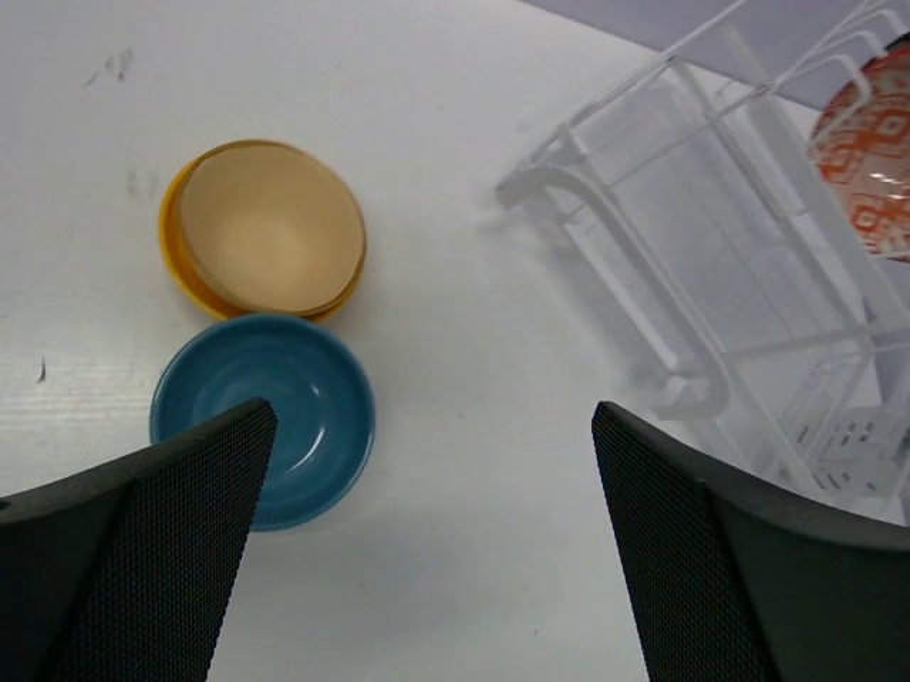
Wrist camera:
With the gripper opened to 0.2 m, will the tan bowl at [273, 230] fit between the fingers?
Yes.
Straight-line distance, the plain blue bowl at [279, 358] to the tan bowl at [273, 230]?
Looks like 0.103 m.
